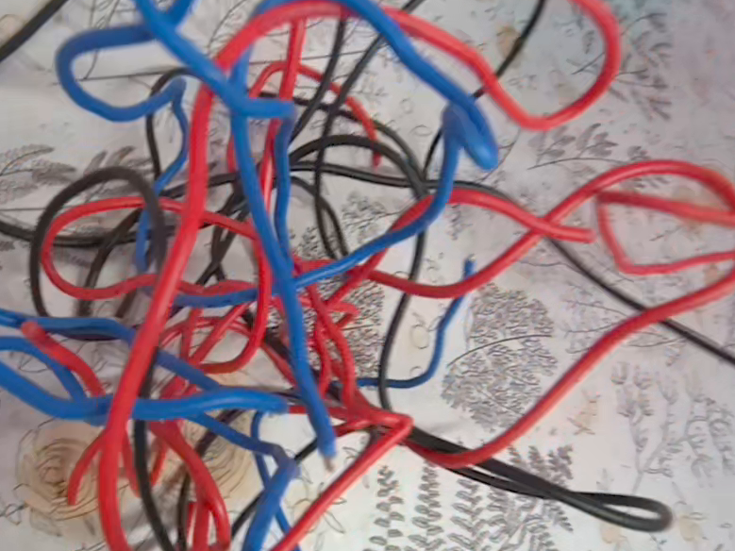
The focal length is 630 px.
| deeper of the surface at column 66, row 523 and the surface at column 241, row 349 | surface at column 241, row 349 |
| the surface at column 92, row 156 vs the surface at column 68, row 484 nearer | surface at column 68, row 484 |
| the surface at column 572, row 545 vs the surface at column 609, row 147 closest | surface at column 572, row 545 |
